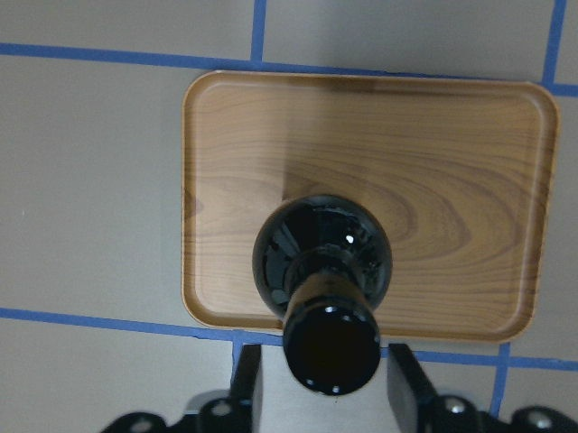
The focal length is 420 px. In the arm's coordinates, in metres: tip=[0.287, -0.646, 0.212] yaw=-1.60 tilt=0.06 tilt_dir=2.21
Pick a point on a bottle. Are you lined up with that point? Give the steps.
Bottle: at (321, 252)
Spot straight below the gripper: (316, 248)
Offset right in the picture ~ 0.000 m
Offset up in the picture ~ 0.038 m
Picture right, in the arm's axes = (cos(yaw), sin(yaw)) = (cos(-1.60), sin(-1.60)) = (-0.029, -1.000)
Picture up, in the arm's axes = (-sin(yaw), cos(yaw)) = (1.000, -0.029)
Move = offset right * picture right + offset up * picture up = 0.000 * (-0.029, -1.000) + 0.038 * (1.000, -0.029) = (0.038, -0.001) m
New position = tip + move = (0.287, -0.646) + (0.038, -0.001) = (0.325, -0.647) m
Distance to move = sqrt(0.038**2 + (-0.001)**2) = 0.038 m
Lined up (within 0.02 m)? 0.038 >= 0.02, so no
